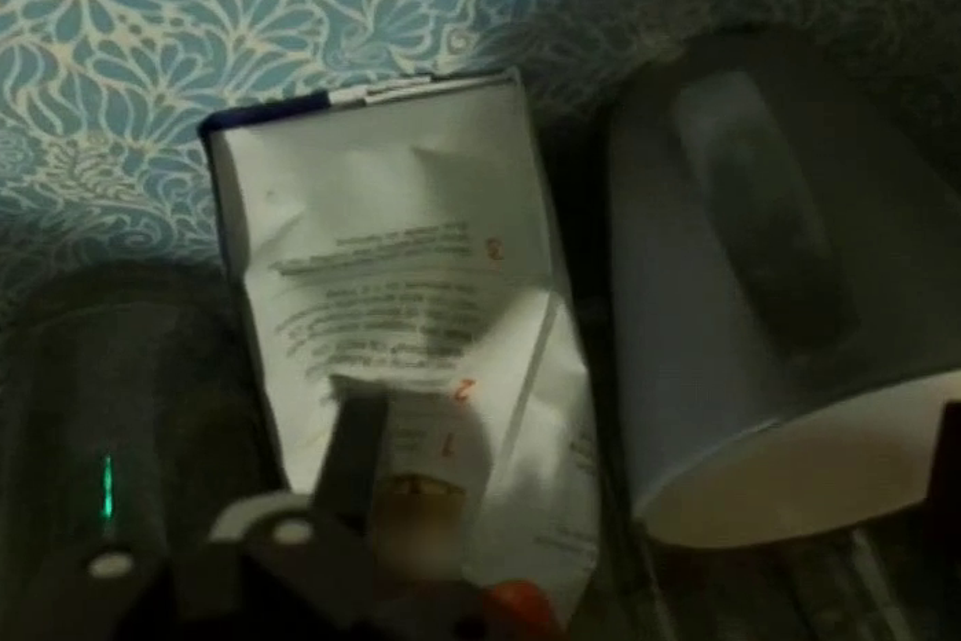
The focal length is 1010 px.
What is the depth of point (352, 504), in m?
0.126
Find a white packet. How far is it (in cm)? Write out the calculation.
Location: (396, 260)
Edge pixels: (267, 399), (576, 327)
Size in the image = sqrt((576 - 267)^2 + (399 - 327)^2) = 317 px
True size: about 6.2 cm
Distance from the camera = focal length * true size / size in the image = 1010 * 6.2 / 317 = 19.8 cm
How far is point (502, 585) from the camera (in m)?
0.185
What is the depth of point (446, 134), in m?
0.213
